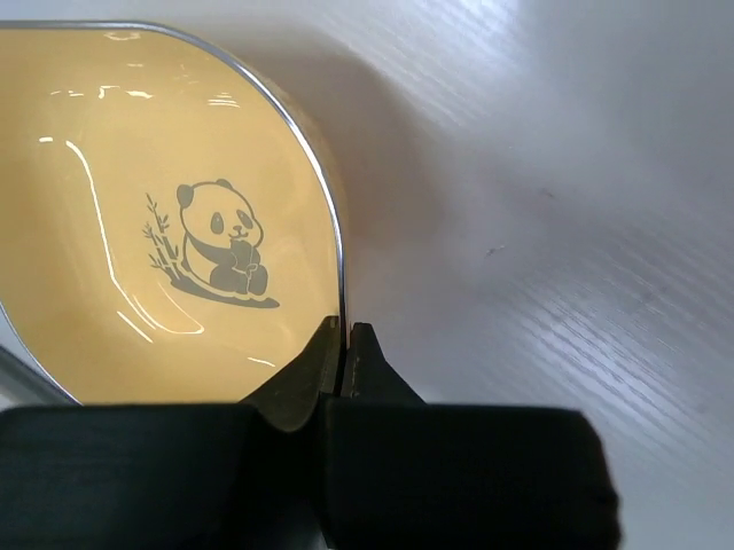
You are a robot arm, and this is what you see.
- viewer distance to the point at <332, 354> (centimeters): 10.8
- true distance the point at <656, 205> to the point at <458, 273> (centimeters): 6.4
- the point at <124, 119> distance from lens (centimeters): 16.2
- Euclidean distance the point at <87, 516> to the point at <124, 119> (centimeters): 16.6
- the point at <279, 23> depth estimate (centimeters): 14.5
